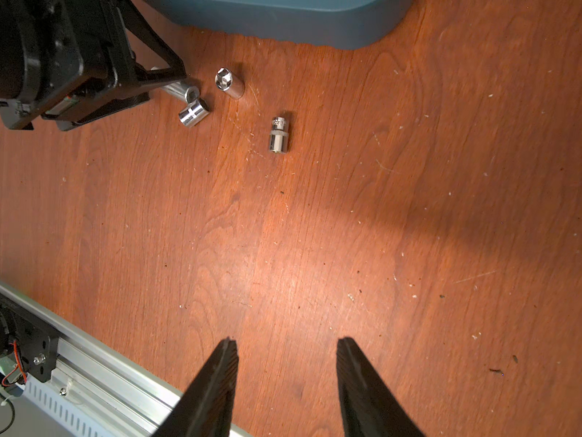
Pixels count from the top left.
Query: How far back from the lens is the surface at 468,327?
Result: Close to 17.4cm.
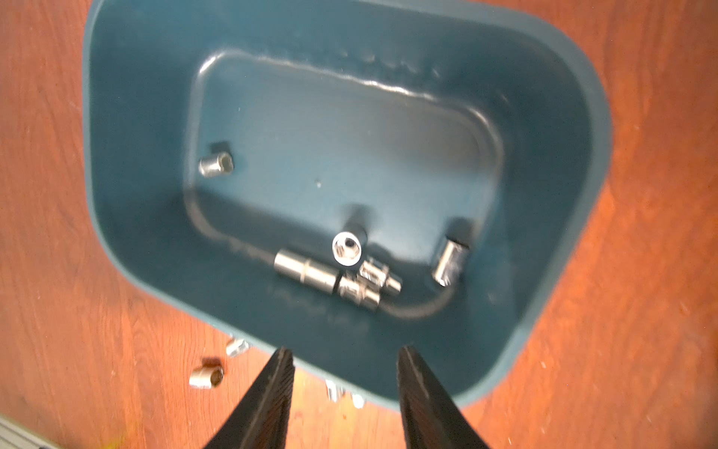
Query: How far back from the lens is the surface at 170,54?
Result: Close to 16.4cm.
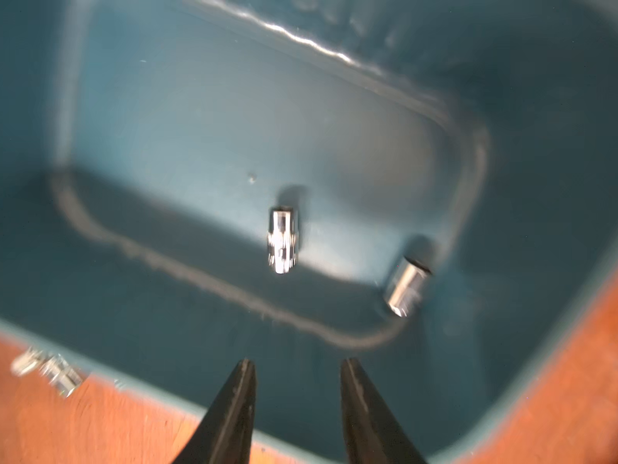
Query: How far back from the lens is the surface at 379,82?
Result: Close to 12.8cm.
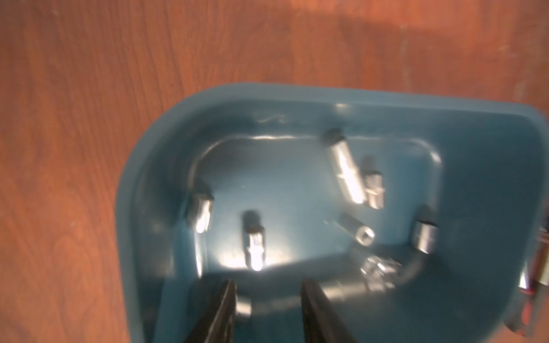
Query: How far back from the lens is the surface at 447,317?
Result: Close to 15.7cm.
